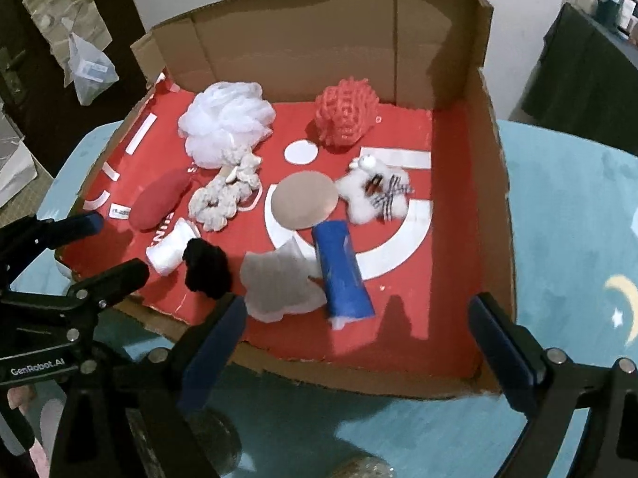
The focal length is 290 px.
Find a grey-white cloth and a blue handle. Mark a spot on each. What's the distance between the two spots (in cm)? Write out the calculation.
Grey-white cloth: at (278, 280), depth: about 18.7 cm
Blue handle: at (344, 266), depth: about 18.6 cm
Difference across the image: about 4.6 cm
Depth difference = 18.7 - 18.6 = 0.1 cm
Total distance = sqrt(difference across the image^2 + depth difference^2) = sqrt(4.6^2 + 0.1^2) = 4.6 cm
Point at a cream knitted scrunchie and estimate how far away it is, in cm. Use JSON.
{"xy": [224, 200], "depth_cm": 20.8}
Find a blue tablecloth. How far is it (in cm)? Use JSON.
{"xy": [590, 242], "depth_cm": 19.7}
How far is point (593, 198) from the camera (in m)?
0.22
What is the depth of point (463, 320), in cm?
16.5
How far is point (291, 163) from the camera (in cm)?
25.6
